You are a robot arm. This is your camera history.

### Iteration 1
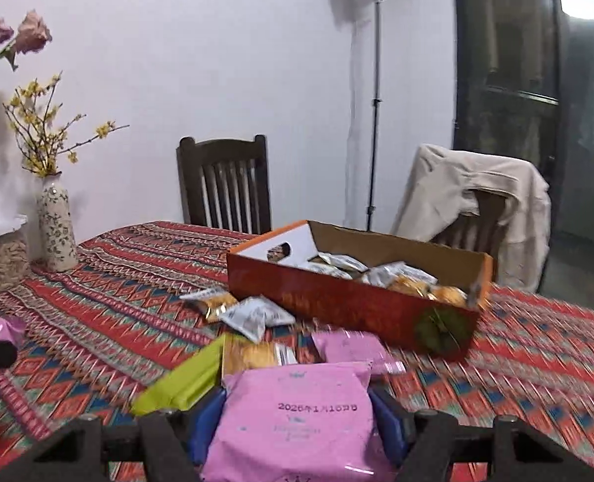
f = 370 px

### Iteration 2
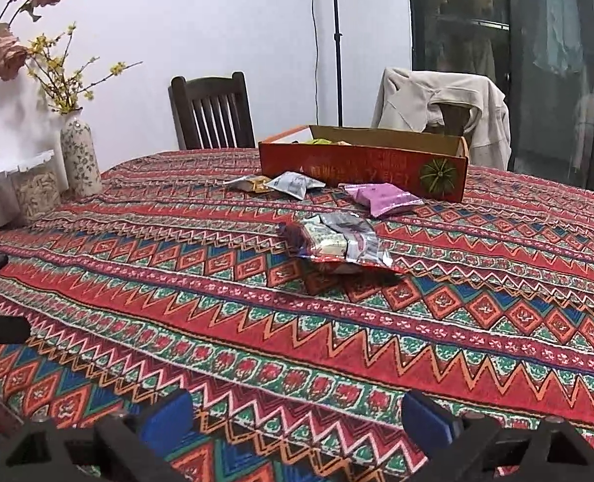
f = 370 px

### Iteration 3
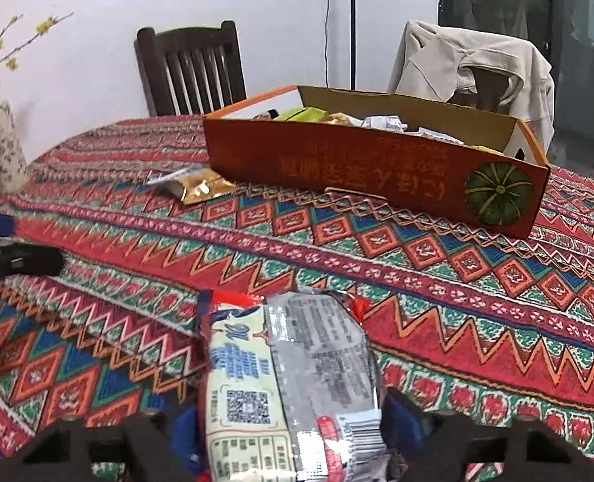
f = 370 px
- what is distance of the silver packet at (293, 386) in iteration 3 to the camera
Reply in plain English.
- Maybe 0.114 meters.
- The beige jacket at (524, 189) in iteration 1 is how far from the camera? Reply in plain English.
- Approximately 1.042 meters.
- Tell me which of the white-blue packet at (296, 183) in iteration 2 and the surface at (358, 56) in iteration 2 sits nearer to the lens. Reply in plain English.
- The white-blue packet at (296, 183) in iteration 2 is in front.
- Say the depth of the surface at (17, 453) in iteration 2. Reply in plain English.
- Roughly 0.056 meters from the viewpoint.
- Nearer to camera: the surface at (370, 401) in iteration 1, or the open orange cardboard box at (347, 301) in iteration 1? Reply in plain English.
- The surface at (370, 401) in iteration 1 is the nearer one.
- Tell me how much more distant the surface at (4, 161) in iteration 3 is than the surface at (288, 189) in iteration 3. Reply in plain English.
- Close to 0.090 meters.
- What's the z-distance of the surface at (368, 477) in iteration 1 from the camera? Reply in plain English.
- About 0.082 meters from the camera.
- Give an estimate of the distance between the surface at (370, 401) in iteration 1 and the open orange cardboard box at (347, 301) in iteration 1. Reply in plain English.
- Estimated: 0.301 meters.
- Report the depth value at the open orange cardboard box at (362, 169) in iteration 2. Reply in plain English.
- 0.545 meters.
